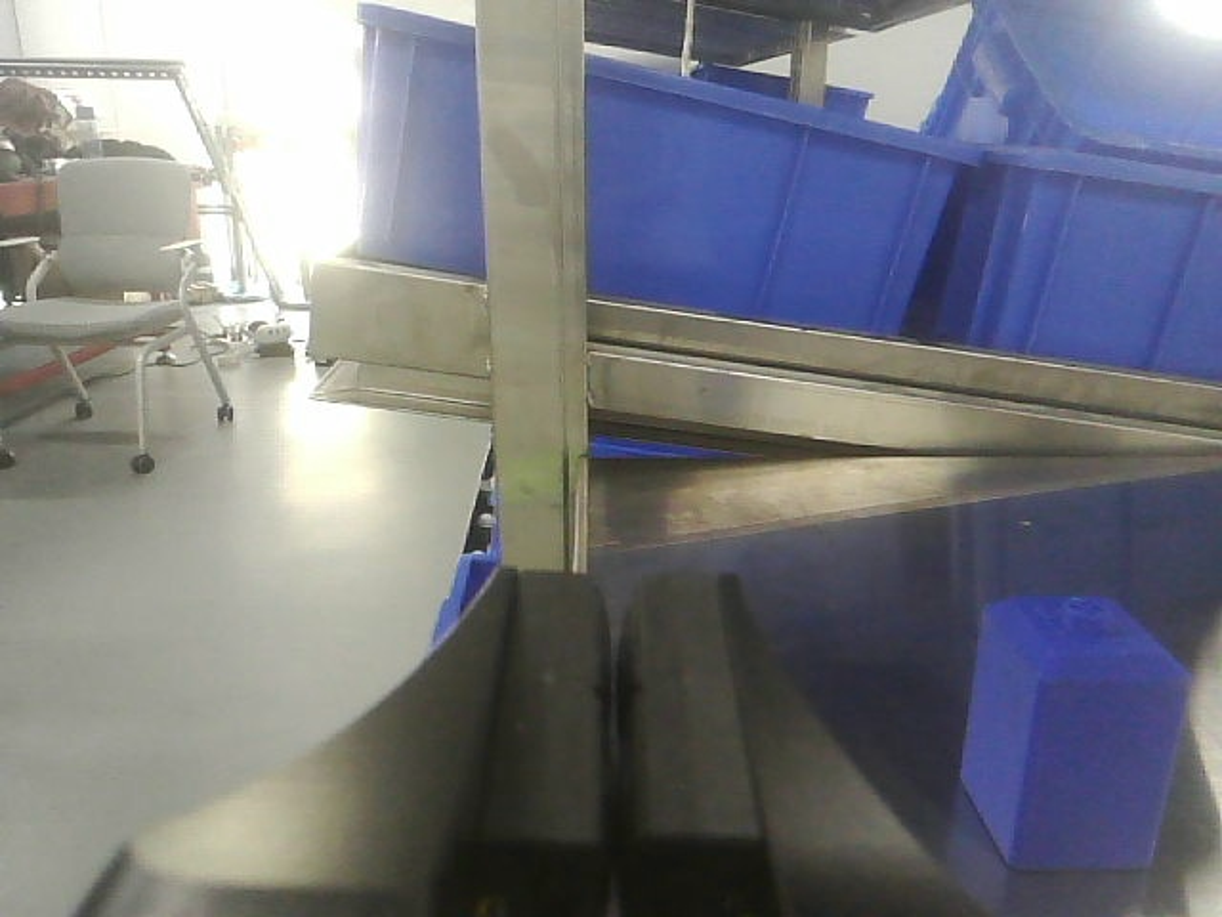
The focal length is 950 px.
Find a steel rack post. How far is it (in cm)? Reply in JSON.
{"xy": [531, 289], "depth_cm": 59.7}
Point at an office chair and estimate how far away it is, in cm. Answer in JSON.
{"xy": [104, 249], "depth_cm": 307.1}
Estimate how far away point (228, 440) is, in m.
2.76
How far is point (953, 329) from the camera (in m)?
0.76
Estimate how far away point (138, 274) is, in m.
3.09
